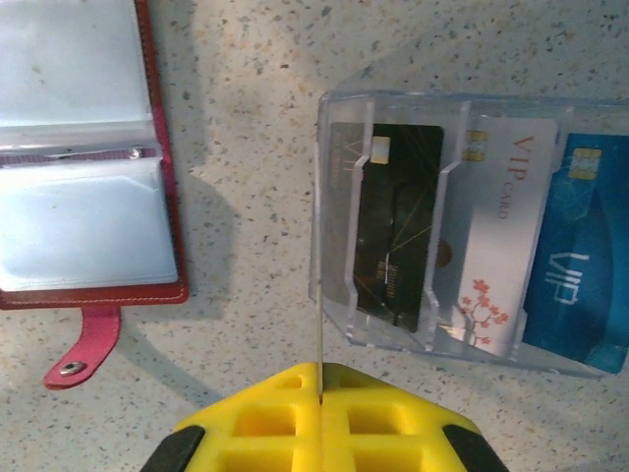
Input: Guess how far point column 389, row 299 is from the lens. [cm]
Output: around 16.7 centimetres
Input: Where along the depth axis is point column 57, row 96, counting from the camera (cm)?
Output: around 17.2 centimetres
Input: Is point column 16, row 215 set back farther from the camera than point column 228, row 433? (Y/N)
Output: Y
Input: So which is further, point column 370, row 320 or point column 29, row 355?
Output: point column 29, row 355
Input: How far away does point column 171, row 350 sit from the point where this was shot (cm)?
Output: around 21.8 centimetres
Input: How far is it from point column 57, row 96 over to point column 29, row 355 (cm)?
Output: around 14.7 centimetres
